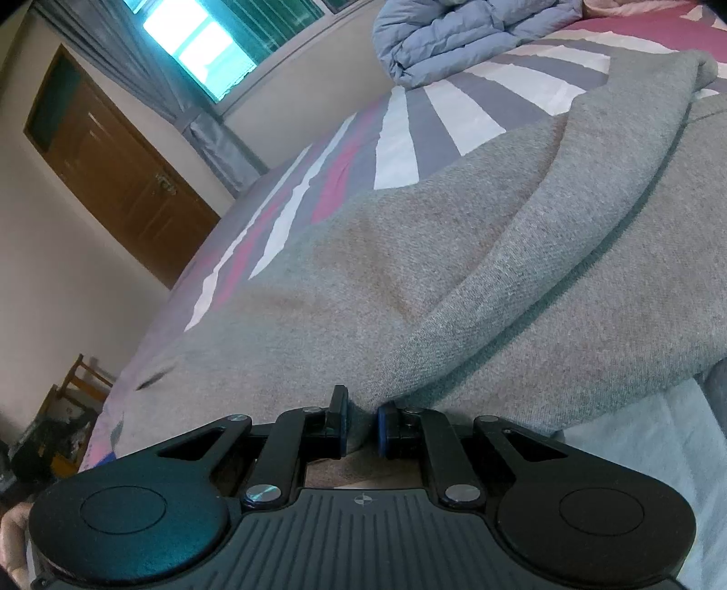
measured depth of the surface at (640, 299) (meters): 0.09
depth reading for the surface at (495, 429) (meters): 0.08
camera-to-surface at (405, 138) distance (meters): 0.41
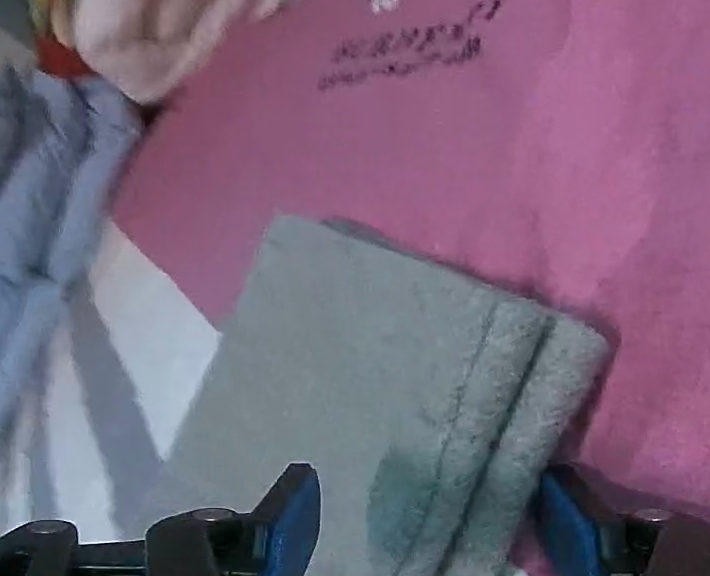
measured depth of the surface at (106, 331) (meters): 0.54
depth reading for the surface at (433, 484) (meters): 0.14
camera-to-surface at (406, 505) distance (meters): 0.15
